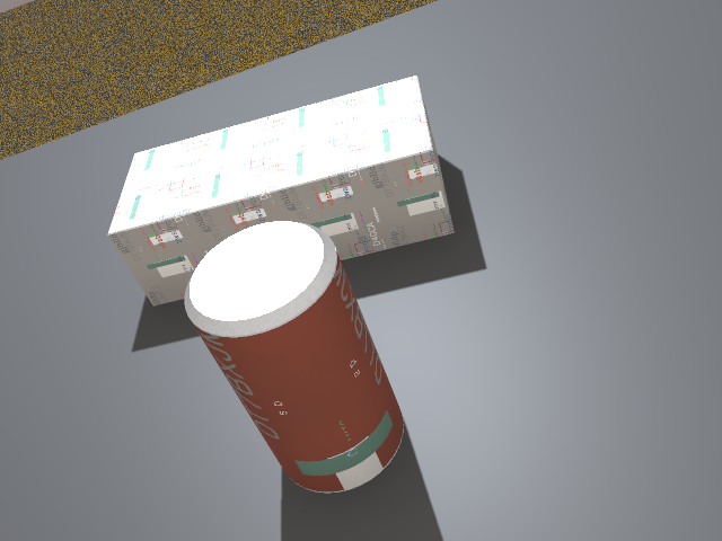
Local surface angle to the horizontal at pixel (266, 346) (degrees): 90
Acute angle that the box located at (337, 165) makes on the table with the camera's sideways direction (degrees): 2
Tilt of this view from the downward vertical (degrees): 50
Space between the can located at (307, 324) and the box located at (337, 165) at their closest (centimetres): 10.5
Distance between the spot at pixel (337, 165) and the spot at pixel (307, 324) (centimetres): 18.1
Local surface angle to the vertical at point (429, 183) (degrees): 0
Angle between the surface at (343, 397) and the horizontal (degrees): 90
